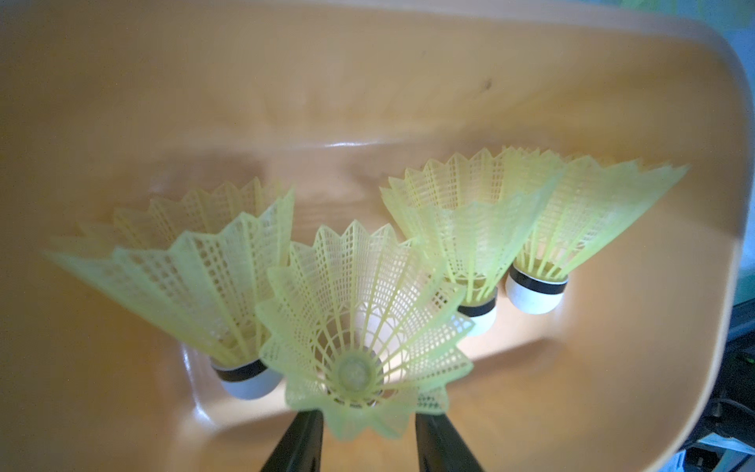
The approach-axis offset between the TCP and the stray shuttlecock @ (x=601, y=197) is 4.8 cm.
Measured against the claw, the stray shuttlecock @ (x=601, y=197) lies right.
